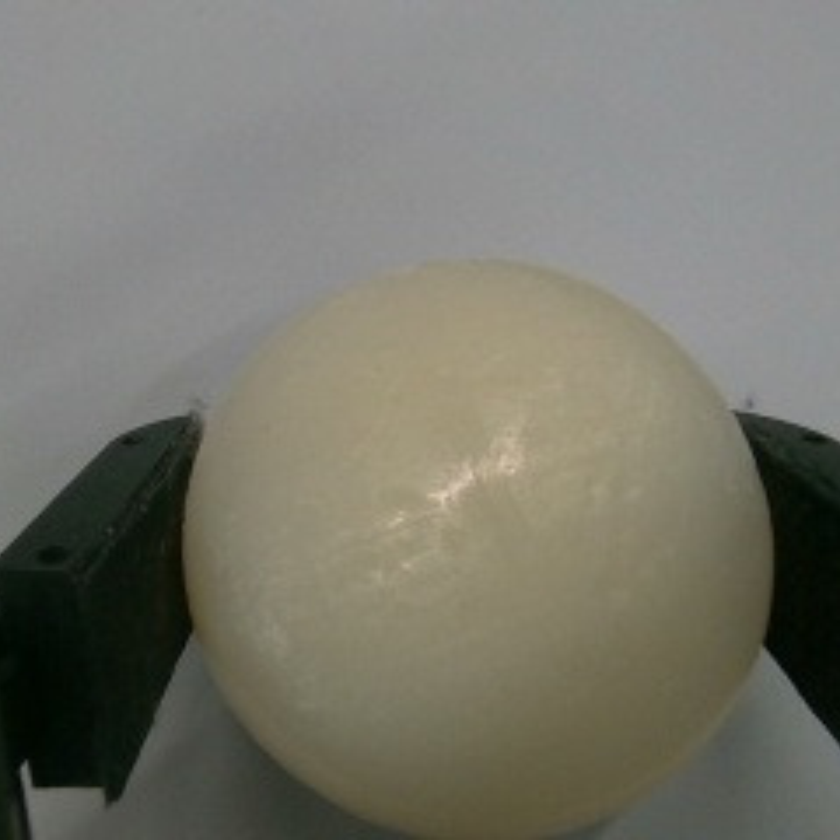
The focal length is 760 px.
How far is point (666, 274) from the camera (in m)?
0.13
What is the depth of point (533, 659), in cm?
6.7
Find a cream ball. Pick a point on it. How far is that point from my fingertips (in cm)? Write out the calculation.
Where the fingertips would meet: pixel (450, 470), depth ≈ 11.4 cm
Cream ball: pixel (481, 526), depth ≈ 7.0 cm
Forward = object depth − fingertip depth = 7.0 − 11.4 = -4.4 cm
Right of the fingertips ≈ -0.1 cm
Down from the fingertips ≈ 0.2 cm
Distance = √(forward² + right² + down²) = √((-4.4)² + (-0.1)² + 0.2²) = 4.4 cm
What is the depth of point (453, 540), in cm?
6.9
